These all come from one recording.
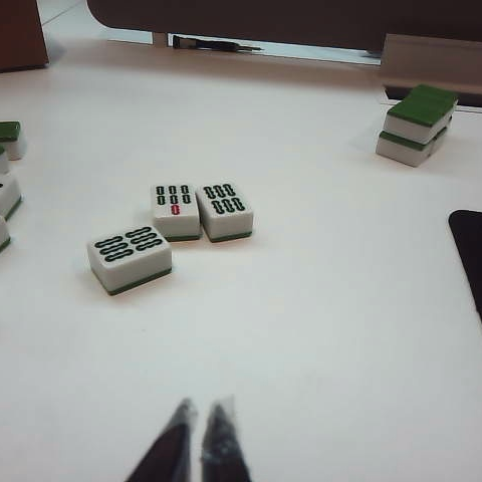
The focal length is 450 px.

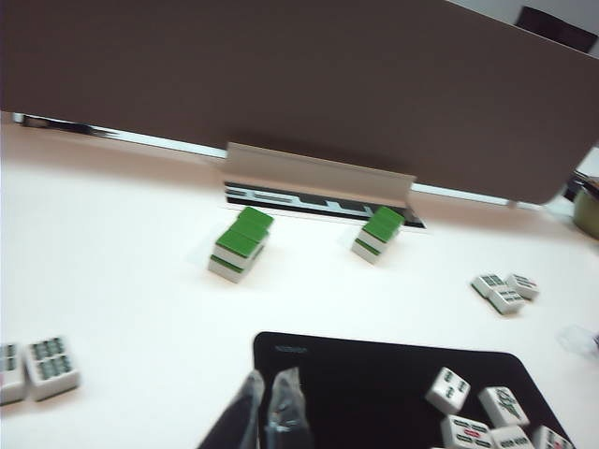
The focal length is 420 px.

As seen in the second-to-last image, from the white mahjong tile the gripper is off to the right.
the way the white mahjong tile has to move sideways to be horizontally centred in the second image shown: left.
